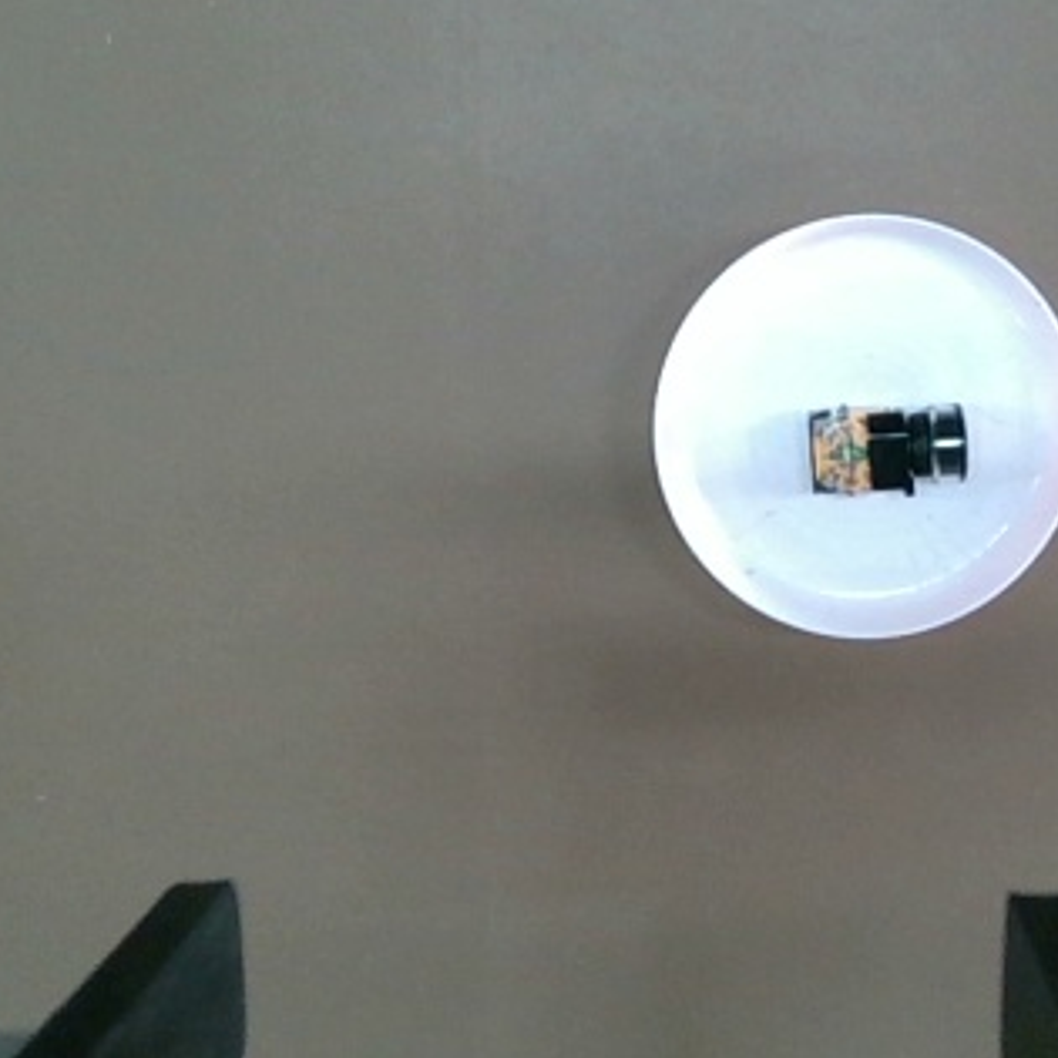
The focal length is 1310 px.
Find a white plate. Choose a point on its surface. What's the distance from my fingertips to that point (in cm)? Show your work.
Where the fingertips would meet: at (634, 925), depth ≈ 16.4 cm
White plate: at (851, 310), depth ≈ 56.6 cm
Ahead = object depth − fingertip depth = 56.6 − 16.4 = 40.2 cm
Right of the fingertips ≈ 6.8 cm
Down from the fingertips ≈ -12.1 cm
Distance = √(ahead² + right² + down²) = √(40.2² + 6.8² + (-12.1)²) = 42.5 cm
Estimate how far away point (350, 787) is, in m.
0.608
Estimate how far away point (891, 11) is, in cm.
54.8
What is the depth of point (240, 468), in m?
0.583
